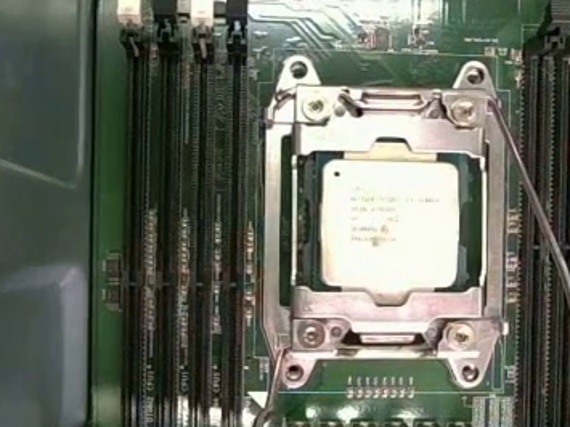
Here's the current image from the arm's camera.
Guess how far the spot at pixel (557,394) is from the lens. Tell me briefly.
201 millimeters or so.

Tell me how far into the scene the spot at pixel (371,403) sits, measured from the camera. Tell me briefly.
It's roughly 201 millimeters from the lens.

Between the spot at pixel (89,121) and the spot at pixel (545,36), what's the distance? Tell me briefly.
Just about 141 millimeters.

From where this photo was taken, how far away is the spot at pixel (89,121)? Tell me briefly.
Looks like 197 millimeters.

For this image, is the spot at pixel (211,45) less than 500 millimeters away from the camera? Answer yes or no.
Yes

What's the camera depth reading for the spot at pixel (456,140)? Tell me briefly.
Looks like 199 millimeters.

